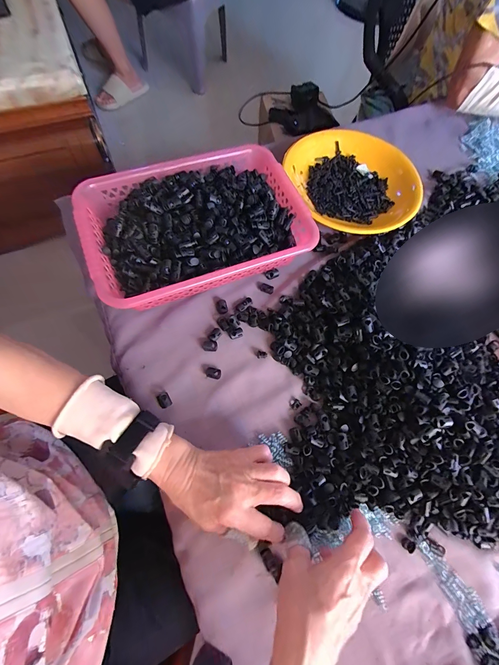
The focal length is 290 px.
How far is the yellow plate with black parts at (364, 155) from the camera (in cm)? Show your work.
Edge pixels: (288, 177), (421, 177)
Real size ≈ 23.2 cm
Apparent size = 421 − 288 = 133 px
Distance = focal length × real size / apparent size = 290 × 23.2 / 133 = 50.6 cm
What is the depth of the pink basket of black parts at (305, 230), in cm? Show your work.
Edge pixels: (83, 254), (298, 193)
Real size ≈ 33.5 cm
Apparent size = √((298 − 83)² + (254 − 193)²) = 223 px
Distance = focal length × real size / apparent size = 290 × 33.5 / 223 = 43.6 cm
